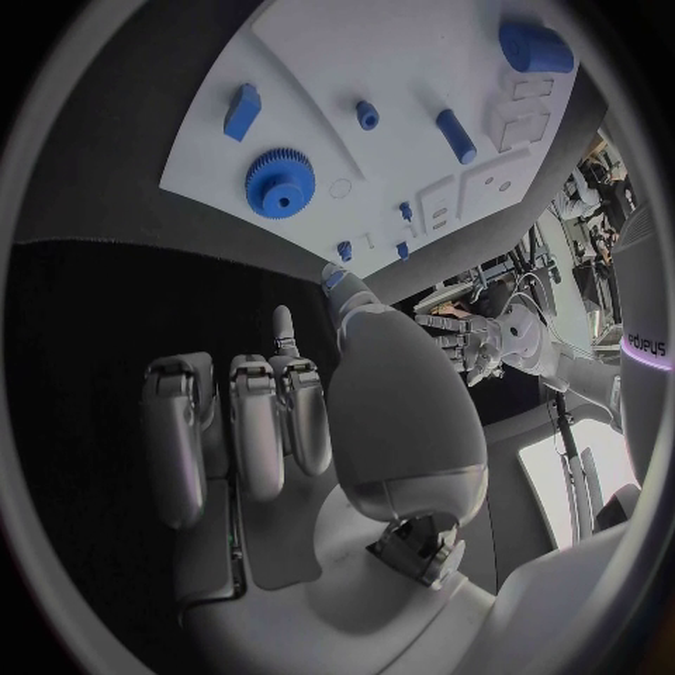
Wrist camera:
**Camera-wise, the toothed disc at x=283, y=184 or the spot at pixel x=318, y=228, which is closer?**
The toothed disc at x=283, y=184.

**The spot at pixel x=370, y=265 is further than the spot at pixel x=267, y=224 by how much?**
18.3 cm.

**The spot at pixel x=436, y=179: more than 40 cm from the lens or not? (yes/no)**
No.

**please estimate depth for the spot at pixel x=262, y=262**
25.0 cm.

**Depth reading at the spot at pixel x=445, y=267?**
53.2 cm.

**What depth does the camera see the spot at pixel x=338, y=177 at?**
15.5 cm.

**What distance is there between the spot at pixel x=436, y=179 and the spot at pixel x=318, y=228?**
15.5 cm.

**Q: distance between the spot at pixel x=267, y=224 and the toothed disc at x=283, y=184?**
6.5 cm.

